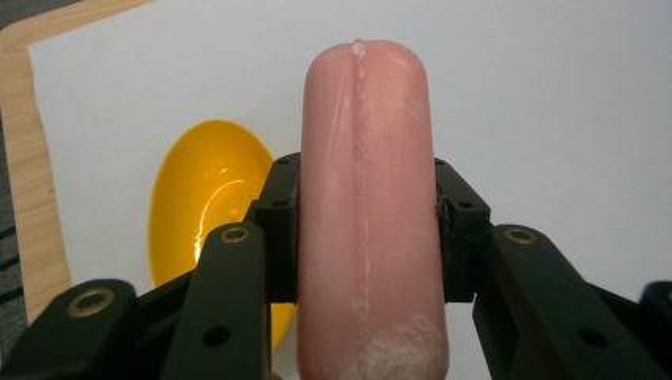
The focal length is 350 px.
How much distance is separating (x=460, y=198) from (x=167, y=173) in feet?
0.518

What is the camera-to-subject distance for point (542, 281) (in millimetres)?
61

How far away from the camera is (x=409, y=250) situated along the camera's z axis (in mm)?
79

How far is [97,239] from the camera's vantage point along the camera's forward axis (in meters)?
0.226

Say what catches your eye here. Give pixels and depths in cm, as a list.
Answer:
- yellow bowl (205,214): 20.1 cm
- white sheet (553,102): 25.9 cm

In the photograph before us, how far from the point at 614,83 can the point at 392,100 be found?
0.273m

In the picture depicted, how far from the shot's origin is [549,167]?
0.783 feet

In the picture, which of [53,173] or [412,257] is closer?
[412,257]

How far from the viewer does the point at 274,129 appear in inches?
9.99

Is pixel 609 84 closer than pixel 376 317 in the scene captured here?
No

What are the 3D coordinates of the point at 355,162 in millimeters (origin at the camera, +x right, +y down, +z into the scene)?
(5, -7, 84)

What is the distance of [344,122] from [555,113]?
0.237m

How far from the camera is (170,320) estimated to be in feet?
0.221

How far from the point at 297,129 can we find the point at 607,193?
0.218 metres

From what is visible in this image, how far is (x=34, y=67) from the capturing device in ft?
0.917

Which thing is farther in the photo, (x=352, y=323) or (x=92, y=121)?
(x=92, y=121)

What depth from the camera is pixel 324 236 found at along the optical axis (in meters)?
0.081

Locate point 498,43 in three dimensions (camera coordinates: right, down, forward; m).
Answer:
(0.134, -0.121, 0.282)
